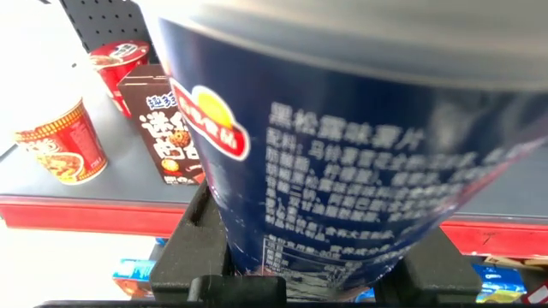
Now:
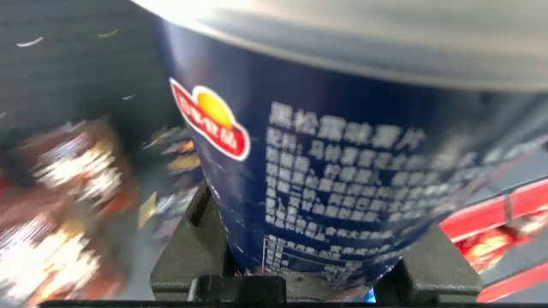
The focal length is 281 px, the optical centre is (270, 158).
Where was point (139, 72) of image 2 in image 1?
out of view
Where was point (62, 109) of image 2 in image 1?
hidden
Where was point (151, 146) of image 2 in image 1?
hidden
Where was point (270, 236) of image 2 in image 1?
on the gripper
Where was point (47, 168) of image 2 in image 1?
hidden
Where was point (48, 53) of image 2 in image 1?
out of view
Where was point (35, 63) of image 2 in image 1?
out of view
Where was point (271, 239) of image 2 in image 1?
on the gripper
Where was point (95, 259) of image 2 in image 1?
hidden
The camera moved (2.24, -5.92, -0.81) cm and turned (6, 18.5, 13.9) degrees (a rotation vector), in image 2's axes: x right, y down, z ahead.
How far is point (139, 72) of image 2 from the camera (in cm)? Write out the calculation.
In image 1: out of view, so can't triangulate
Depth ≈ 43.5 cm
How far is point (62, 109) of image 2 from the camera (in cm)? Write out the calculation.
In image 1: hidden, so can't triangulate
Depth ≈ 43.1 cm
